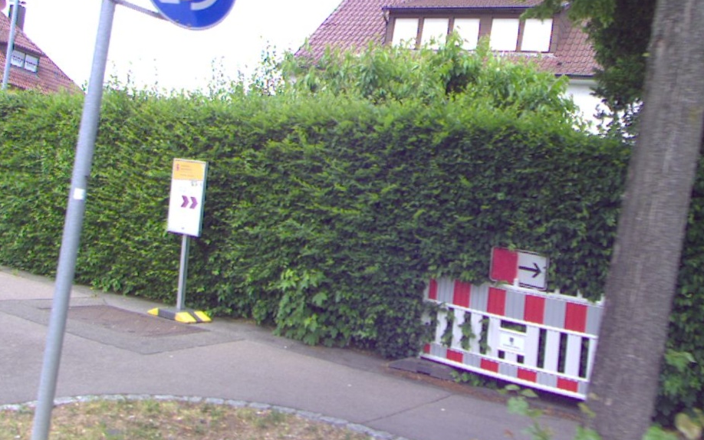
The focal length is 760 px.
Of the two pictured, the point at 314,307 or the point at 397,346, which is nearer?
the point at 397,346

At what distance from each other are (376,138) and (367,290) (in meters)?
1.56

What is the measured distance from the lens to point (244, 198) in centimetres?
899

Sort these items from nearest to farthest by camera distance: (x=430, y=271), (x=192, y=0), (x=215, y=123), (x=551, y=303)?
(x=192, y=0) → (x=551, y=303) → (x=430, y=271) → (x=215, y=123)

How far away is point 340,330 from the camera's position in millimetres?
8455

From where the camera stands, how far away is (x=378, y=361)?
8110mm

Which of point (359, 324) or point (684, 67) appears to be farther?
point (359, 324)

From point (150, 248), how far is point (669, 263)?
754 cm

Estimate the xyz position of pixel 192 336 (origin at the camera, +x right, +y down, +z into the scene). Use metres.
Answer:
(-1.68, 1.17, 7.97)

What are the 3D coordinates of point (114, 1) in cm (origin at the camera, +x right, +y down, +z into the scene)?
(-117, -104, 378)

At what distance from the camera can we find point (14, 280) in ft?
33.8

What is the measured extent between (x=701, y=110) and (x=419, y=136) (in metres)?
4.87

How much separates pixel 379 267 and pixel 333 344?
1.19 meters

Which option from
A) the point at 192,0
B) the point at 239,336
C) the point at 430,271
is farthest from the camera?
the point at 239,336

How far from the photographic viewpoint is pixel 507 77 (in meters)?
11.0

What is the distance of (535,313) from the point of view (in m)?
7.04

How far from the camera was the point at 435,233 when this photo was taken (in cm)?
763

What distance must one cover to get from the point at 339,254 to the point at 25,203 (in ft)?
17.6

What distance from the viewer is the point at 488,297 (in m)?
7.35

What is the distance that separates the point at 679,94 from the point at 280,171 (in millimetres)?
6052

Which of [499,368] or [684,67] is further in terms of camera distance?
[499,368]

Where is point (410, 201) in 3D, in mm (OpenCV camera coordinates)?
(604, -186, 7762)

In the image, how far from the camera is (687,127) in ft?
10.1
